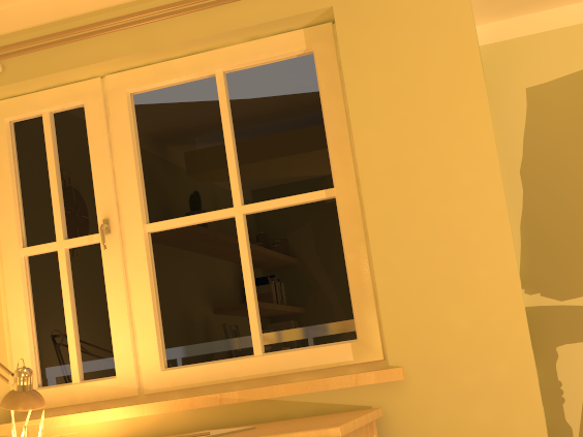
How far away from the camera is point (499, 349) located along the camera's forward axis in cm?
292

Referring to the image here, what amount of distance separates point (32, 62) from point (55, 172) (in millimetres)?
420

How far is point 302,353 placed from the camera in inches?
126

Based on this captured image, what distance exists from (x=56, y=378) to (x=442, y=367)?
1483 millimetres

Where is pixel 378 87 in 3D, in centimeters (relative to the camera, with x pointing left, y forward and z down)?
(-30, 313, -44)

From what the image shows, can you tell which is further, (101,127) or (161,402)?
(101,127)

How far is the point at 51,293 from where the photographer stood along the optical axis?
11.5 feet

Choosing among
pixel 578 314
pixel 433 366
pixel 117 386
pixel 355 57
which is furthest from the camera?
pixel 578 314

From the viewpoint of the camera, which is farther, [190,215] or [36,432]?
[190,215]

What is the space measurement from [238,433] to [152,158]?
1.24 metres

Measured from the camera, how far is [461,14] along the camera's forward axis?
3.09 meters

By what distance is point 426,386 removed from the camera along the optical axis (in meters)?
2.96

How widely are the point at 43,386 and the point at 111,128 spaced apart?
40.2 inches

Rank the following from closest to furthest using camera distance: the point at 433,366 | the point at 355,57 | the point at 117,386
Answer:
the point at 433,366 → the point at 355,57 → the point at 117,386

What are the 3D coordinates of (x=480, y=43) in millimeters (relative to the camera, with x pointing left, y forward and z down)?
(-914, 4482, -845)

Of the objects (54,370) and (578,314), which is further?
(578,314)

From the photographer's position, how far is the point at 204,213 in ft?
11.1

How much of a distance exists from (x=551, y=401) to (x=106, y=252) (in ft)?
7.05

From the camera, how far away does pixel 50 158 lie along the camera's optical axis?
3.57 metres

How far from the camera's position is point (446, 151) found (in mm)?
3045

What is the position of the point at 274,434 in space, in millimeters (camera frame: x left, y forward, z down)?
(44, 2366, 563)

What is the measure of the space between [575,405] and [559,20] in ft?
5.95

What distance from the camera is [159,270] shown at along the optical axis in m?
3.42
